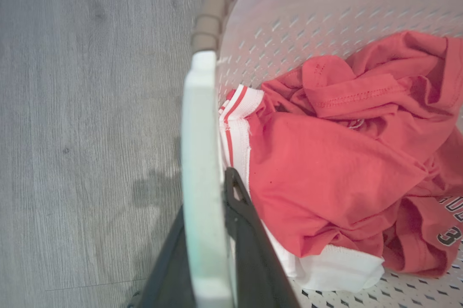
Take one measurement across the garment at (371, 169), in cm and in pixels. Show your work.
Physical size ≈ 19.3 cm
Edge pixels: (352, 54), (388, 268)
Size in the image = √((388 - 352)² + (268 - 54)²) = 217 px
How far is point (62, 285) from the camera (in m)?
0.34
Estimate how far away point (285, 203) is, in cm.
16.5
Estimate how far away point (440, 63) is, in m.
0.16
